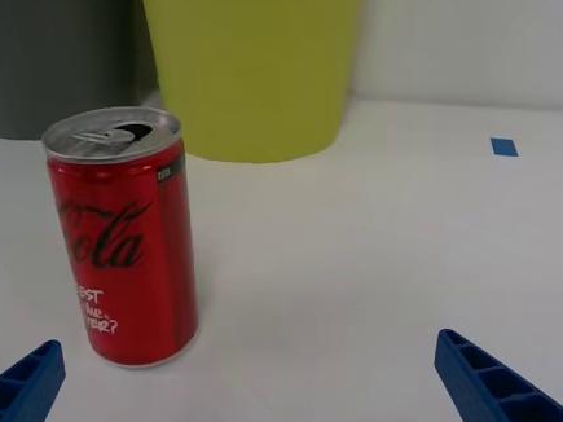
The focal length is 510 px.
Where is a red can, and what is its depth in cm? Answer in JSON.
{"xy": [122, 194], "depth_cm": 17.8}
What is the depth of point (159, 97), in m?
0.556
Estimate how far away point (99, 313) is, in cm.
20.7
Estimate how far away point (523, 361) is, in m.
0.225
